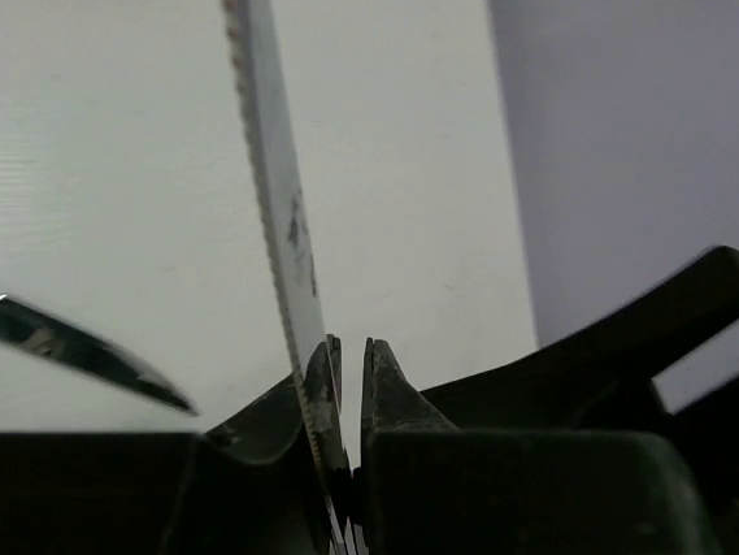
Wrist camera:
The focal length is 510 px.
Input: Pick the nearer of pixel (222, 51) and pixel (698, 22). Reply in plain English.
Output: That would be pixel (222, 51).
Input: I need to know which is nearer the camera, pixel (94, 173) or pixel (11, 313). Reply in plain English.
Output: Pixel (11, 313) is nearer the lens.
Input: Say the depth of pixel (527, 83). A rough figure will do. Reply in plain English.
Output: Its depth is about 73 cm.
